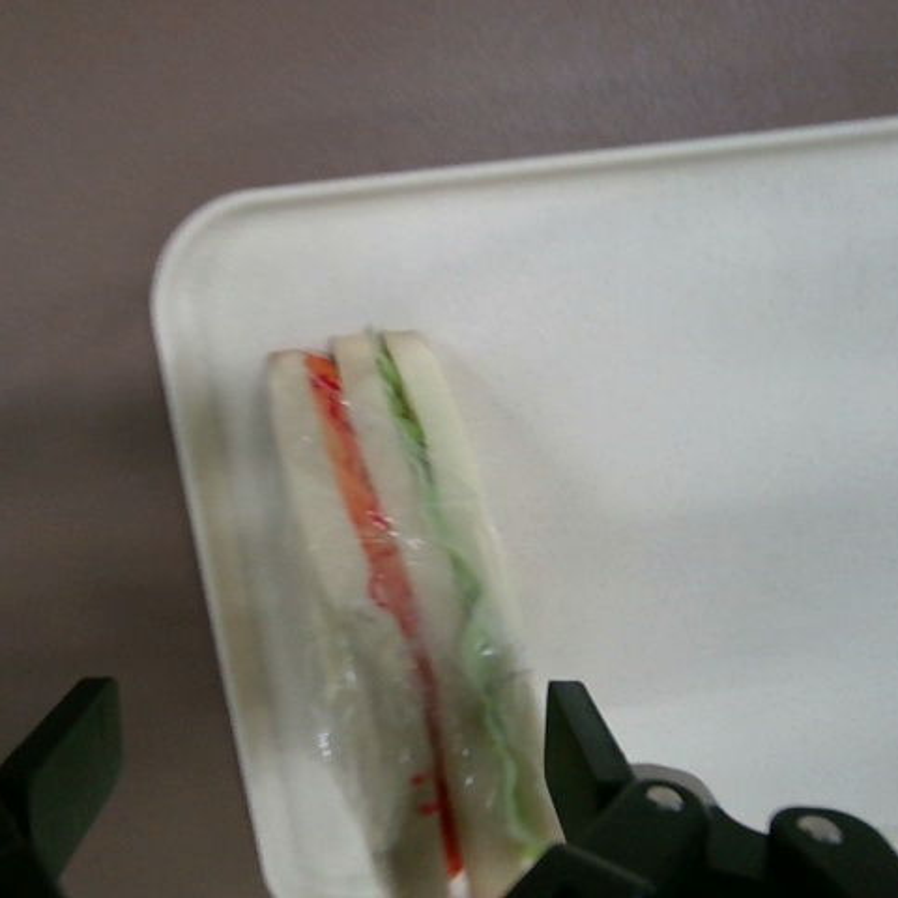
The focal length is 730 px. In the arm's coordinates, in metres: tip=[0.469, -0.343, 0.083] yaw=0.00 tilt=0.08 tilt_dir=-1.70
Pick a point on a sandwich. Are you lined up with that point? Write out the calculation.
Sandwich: pixel (399, 599)
Where the gripper would land: (338, 690)
Offset right in the picture: about 0.014 m
Offset up in the picture: about 0.019 m
Picture right, in the arm's axes = (cos(yaw), sin(yaw)) = (cos(0.00), sin(0.00)) = (1.000, 0.000)
Picture up, in the arm's axes = (-sin(yaw), cos(yaw)) = (0.000, 1.000)
Move = offset right * picture right + offset up * picture up = 0.014 * (1.000, 0.000) + 0.019 * (0.000, 1.000) = (0.014, 0.019) m
Goal = tip + move = (0.469, -0.343) + (0.014, 0.019) = (0.483, -0.324) m
Length of the move = sqrt(0.014^2 + 0.019^2) = 0.024 m
Lined up (within 0.02 m)? 0.024 >= 0.02, so no
